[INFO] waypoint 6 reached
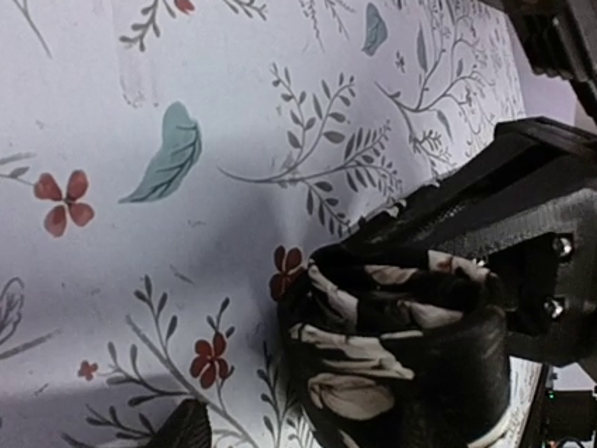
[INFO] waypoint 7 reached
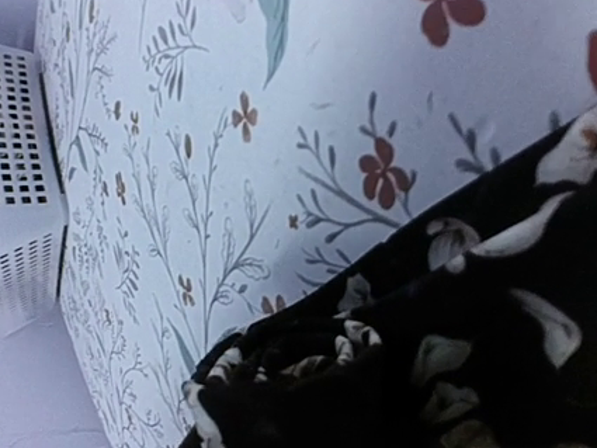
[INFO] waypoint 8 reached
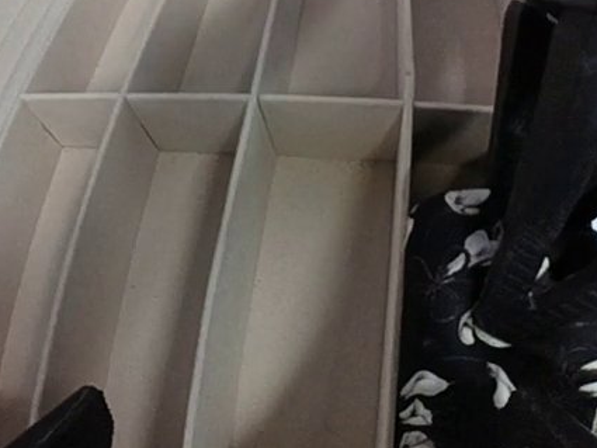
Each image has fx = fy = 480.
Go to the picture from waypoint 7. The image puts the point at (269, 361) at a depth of 0.090 m.
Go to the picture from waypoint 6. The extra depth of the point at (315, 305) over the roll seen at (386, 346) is 0.022 m.
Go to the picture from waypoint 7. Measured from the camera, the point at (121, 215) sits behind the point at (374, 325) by 0.152 m.
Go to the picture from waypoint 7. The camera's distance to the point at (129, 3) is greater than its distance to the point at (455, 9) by 0.114 m.
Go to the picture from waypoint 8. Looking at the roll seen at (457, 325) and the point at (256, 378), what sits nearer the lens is the roll seen at (457, 325).
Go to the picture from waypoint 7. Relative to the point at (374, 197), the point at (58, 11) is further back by 0.222 m.
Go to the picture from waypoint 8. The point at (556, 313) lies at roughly 0.103 m from the camera.
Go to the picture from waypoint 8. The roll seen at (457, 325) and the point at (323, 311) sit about 0.083 m from each other.
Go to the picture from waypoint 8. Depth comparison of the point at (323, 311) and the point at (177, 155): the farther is the point at (177, 155).
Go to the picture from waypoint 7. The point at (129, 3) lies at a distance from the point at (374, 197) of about 0.154 m.
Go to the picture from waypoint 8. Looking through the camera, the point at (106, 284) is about 0.185 m away.
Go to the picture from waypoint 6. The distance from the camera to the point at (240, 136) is 0.122 m.
